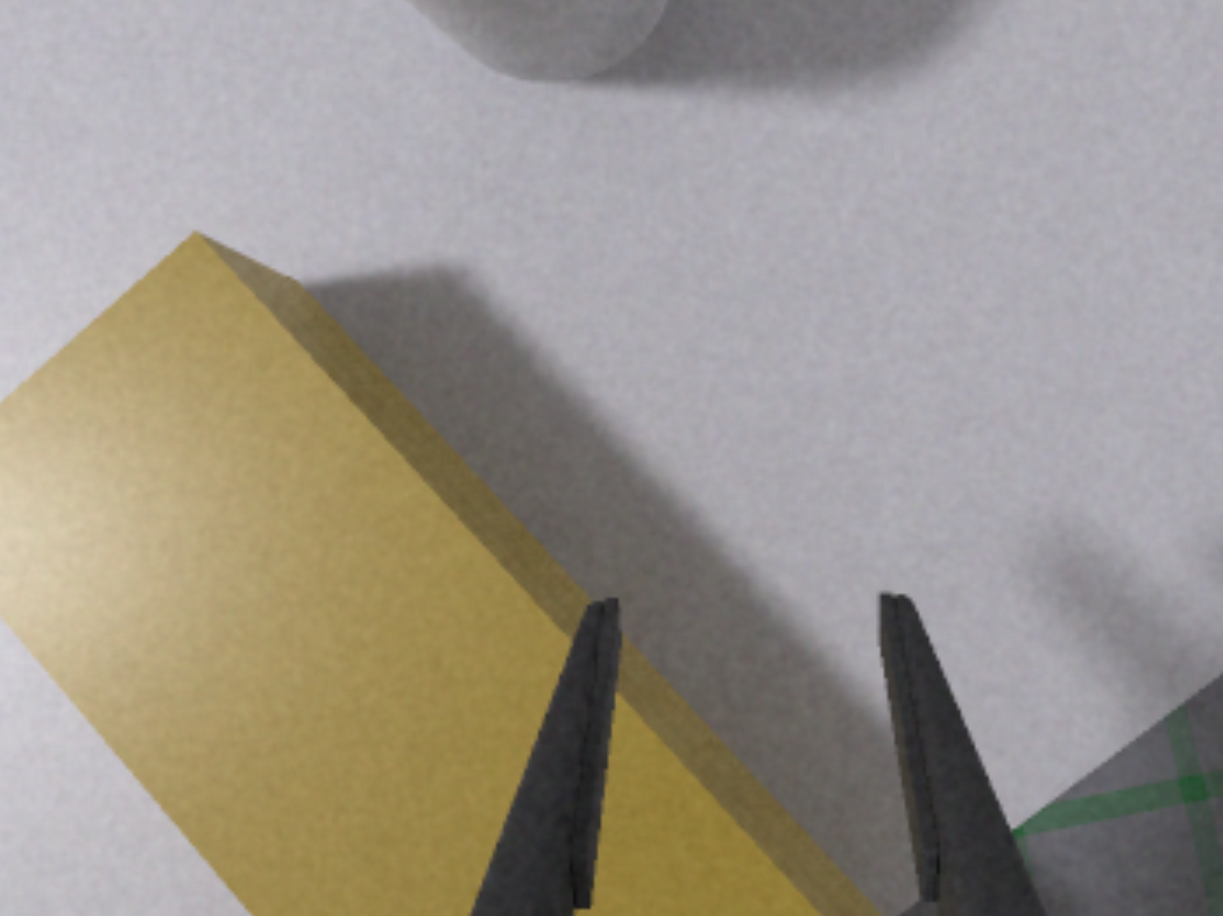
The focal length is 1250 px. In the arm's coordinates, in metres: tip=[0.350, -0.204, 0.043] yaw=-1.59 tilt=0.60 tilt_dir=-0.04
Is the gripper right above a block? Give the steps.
Block: at (393, 700)
Spot straight below the gripper: (742, 566)
Gap right in the picture ~ -0.053 m
Gap up in the picture ~ -0.016 m
Picture right, in the arm's axes = (cos(yaw), sin(yaw)) = (cos(-1.59), sin(-1.59)) = (-0.019, -1.000)
Picture up, in the arm's axes = (-sin(yaw), cos(yaw)) = (1.000, -0.019)
Move = gap right * picture right + gap up * picture up = -0.053 * (-0.019, -1.000) + (-0.016) * (1.000, -0.019) = (-0.015, 0.053) m
New position = tip + move = (0.350, -0.204) + (-0.015, 0.053) = (0.335, -0.151) m
Distance to move = sqrt((-0.015)**2 + 0.053**2) = 0.055 m
Lined up (within 0.02 m)? 0.055 >= 0.02, so no
